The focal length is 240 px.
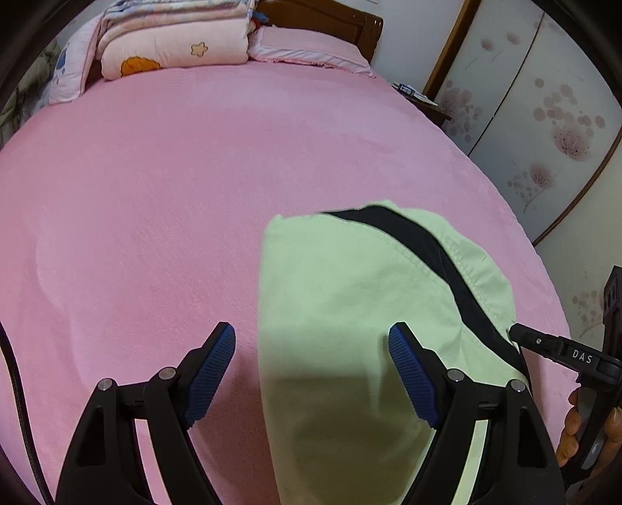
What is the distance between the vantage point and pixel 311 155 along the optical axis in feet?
1.102

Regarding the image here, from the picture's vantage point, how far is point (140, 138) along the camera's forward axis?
0.285 meters

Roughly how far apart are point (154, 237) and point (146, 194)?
0.072 metres

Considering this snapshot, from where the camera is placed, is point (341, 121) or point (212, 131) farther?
point (341, 121)

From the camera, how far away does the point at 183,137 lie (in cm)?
30.2

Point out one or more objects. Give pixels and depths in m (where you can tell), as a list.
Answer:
- folded pink cartoon-print quilt (170, 43)
- brown wooden headboard (330, 18)
- wide pink plush bed sheet (175, 202): 0.228 m
- flat pink pillow (311, 48)

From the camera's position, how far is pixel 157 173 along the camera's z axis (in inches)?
9.71

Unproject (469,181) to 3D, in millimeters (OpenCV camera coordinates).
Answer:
(388, -202, 468)

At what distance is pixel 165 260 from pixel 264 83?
0.619 m

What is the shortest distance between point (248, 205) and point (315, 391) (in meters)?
0.200

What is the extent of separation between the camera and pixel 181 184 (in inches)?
9.63

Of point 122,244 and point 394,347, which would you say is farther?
point 122,244

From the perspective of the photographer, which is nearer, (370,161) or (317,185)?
(317,185)

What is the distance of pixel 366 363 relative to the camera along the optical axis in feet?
0.389

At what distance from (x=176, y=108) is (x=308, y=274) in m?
0.475

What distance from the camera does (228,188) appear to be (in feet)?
0.842

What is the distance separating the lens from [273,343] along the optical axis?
0.127 meters

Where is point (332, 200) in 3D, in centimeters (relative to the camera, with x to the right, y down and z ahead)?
(2.7, -7.7, 28.4)
